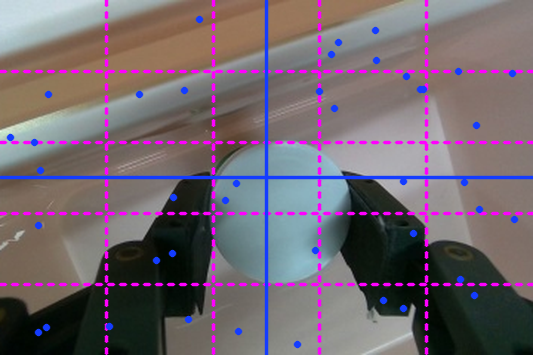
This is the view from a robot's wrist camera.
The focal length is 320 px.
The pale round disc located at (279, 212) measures 39 millimeters across.
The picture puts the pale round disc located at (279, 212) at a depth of 89 millimeters.
